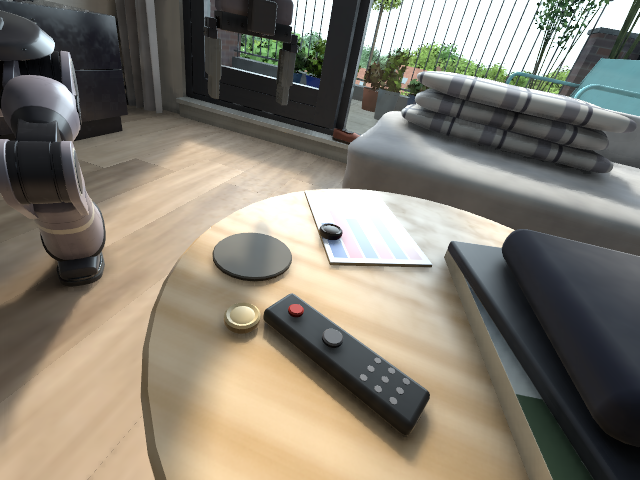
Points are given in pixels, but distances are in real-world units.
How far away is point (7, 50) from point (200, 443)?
0.841 m

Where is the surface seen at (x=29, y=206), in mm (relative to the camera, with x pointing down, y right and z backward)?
(-62, -535, -590)

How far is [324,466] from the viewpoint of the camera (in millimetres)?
203

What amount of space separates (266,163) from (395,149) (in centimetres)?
110.0

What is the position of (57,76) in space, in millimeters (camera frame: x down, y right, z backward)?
(-362, -581, -709)

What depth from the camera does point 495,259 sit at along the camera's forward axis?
1.283ft

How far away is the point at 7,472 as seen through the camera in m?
0.489

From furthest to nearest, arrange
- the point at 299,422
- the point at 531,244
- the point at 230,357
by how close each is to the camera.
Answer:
1. the point at 531,244
2. the point at 230,357
3. the point at 299,422

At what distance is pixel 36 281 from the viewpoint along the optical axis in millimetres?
806

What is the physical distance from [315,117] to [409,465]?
6.738 feet

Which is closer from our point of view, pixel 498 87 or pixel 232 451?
pixel 232 451

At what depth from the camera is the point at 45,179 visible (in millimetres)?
521

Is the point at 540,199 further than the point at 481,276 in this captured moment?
Yes

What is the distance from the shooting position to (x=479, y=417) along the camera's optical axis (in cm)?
25.1

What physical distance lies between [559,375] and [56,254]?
39.45 inches

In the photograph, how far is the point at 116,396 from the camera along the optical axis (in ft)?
1.999

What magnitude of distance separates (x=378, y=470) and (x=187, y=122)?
2371mm

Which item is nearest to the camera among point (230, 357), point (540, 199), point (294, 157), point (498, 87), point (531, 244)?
point (230, 357)

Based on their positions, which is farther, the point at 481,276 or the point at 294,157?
the point at 294,157

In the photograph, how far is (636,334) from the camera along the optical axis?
0.239 m

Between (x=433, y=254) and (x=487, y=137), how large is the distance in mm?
702

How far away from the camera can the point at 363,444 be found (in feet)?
0.717

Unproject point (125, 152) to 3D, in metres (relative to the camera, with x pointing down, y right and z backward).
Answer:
(-0.429, -0.953, -1.569)
